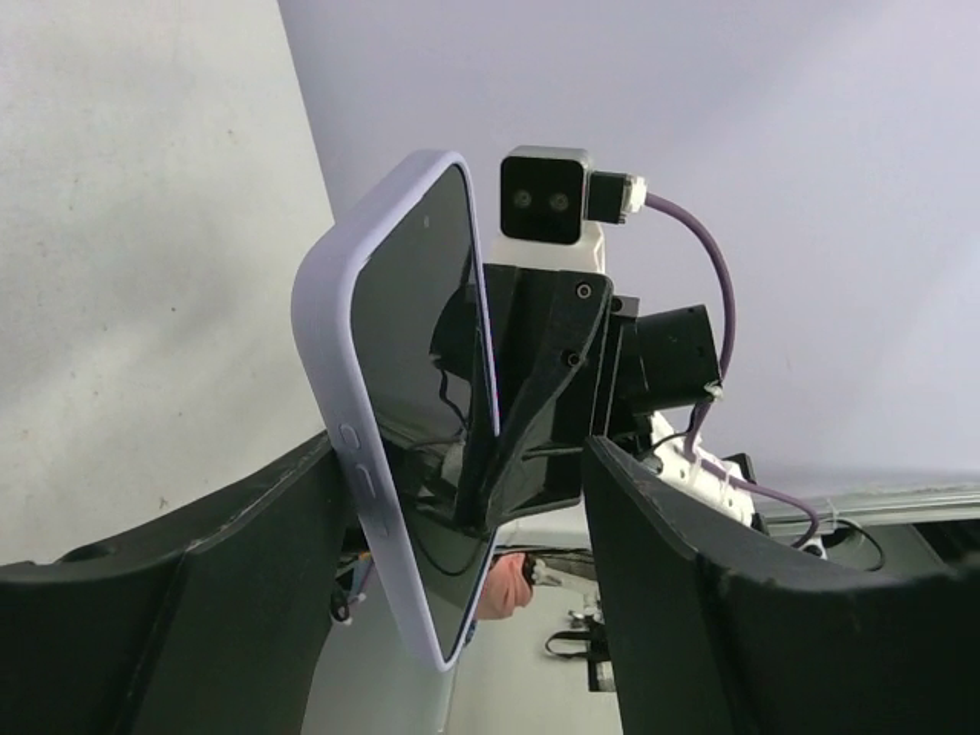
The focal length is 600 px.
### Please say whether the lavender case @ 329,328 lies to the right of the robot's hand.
no

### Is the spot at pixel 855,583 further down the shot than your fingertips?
yes

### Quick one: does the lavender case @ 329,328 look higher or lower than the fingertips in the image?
higher

